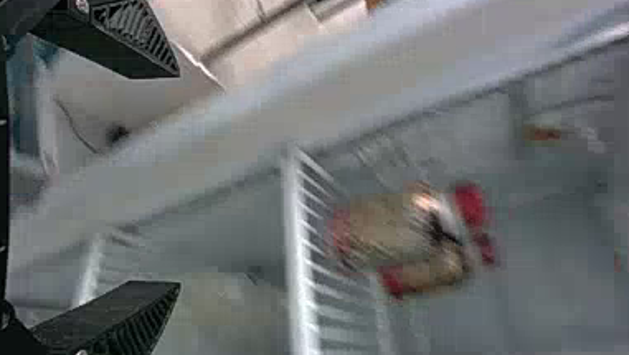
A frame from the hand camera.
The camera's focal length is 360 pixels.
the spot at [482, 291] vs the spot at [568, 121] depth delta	170 millimetres.
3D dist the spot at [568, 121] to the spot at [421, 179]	151 millimetres.
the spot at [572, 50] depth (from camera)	268 millimetres.
